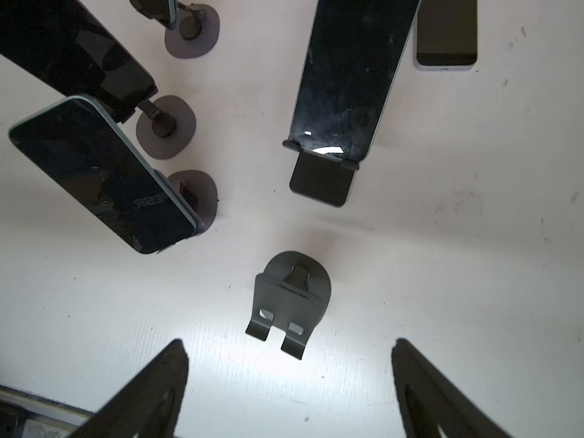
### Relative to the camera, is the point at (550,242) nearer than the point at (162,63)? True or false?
True

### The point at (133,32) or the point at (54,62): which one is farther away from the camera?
point at (133,32)

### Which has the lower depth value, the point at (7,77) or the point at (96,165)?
point at (96,165)

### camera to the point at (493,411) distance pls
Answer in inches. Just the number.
10.0

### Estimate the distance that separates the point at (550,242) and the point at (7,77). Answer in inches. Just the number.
30.3

